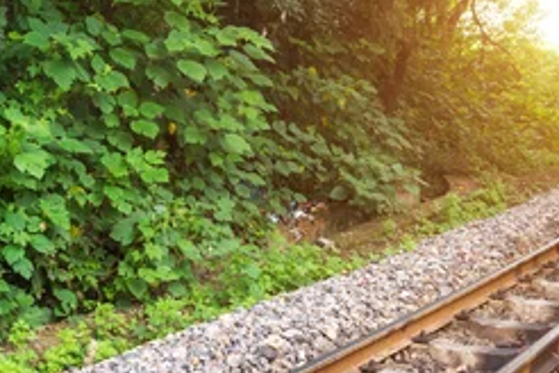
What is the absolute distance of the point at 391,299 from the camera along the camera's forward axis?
680 centimetres

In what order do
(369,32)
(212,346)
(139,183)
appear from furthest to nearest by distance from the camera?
(369,32), (139,183), (212,346)

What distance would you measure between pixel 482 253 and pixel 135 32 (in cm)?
448

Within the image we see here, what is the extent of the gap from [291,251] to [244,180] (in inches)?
48.1

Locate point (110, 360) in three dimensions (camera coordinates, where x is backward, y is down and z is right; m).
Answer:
(-5.22, 1.24, -1.21)

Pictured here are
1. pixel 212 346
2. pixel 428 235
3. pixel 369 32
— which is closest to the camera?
pixel 212 346

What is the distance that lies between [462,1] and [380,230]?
7104 millimetres

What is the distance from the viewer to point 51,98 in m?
6.70

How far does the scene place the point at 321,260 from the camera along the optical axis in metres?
8.51

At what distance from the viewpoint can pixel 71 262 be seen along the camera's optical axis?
6.49 m

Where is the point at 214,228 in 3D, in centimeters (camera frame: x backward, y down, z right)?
(-764, 44, -66)

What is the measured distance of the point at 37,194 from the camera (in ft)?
20.8

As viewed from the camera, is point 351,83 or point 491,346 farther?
point 351,83

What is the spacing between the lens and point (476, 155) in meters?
15.0

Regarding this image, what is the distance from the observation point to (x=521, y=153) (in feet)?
54.0

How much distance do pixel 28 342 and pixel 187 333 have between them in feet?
4.09

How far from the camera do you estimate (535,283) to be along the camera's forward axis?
7.19 m

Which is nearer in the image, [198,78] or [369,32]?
[198,78]

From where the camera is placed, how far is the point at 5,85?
6763mm

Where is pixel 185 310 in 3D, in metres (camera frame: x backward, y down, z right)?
(-6.69, 1.12, -0.85)

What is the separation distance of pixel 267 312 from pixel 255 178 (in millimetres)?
2563

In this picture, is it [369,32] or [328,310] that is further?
[369,32]

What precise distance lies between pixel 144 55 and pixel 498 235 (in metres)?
4.95
